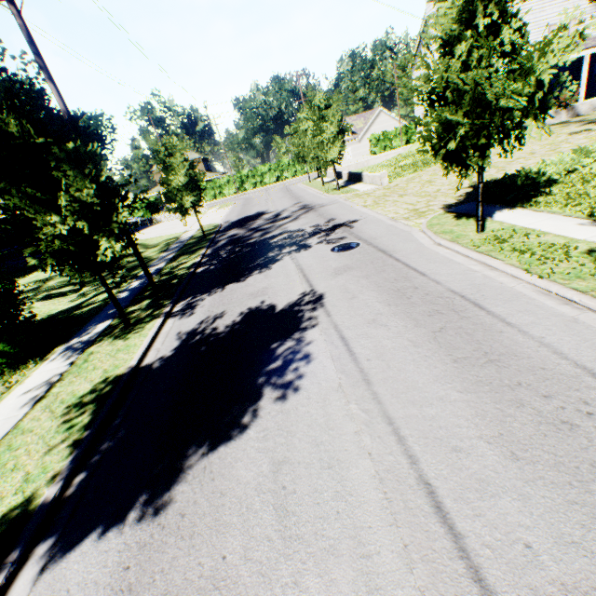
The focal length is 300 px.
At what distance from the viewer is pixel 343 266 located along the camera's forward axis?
31.2 feet

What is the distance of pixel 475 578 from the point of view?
2.49m

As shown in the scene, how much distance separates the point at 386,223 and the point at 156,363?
1017cm

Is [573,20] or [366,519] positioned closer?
[366,519]

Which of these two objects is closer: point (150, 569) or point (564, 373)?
point (150, 569)

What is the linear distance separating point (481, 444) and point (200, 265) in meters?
13.2

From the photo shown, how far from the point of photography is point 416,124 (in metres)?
8.63

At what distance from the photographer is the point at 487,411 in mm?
3816

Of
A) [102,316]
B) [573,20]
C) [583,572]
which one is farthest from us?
[573,20]

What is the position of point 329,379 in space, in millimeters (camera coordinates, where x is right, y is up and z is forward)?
(530, -1385, 5066)

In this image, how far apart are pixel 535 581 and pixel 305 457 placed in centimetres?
234

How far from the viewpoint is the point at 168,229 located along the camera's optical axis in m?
29.3

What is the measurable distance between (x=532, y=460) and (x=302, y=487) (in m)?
2.53

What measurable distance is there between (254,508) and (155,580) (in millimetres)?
1136

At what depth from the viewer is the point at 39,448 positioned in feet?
17.1

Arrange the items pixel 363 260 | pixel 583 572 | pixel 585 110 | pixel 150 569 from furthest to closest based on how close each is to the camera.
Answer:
pixel 585 110 > pixel 363 260 > pixel 150 569 > pixel 583 572

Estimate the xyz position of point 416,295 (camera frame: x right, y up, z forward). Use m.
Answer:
(2.71, 0.05, 6.80)

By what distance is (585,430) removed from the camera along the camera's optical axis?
10.9ft

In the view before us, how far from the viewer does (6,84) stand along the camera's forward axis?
6.23m

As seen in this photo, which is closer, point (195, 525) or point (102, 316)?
point (195, 525)

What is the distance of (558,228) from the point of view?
7.82 meters

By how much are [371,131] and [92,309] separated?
209 feet

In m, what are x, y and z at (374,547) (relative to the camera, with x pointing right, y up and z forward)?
(0.74, -2.39, 2.86)
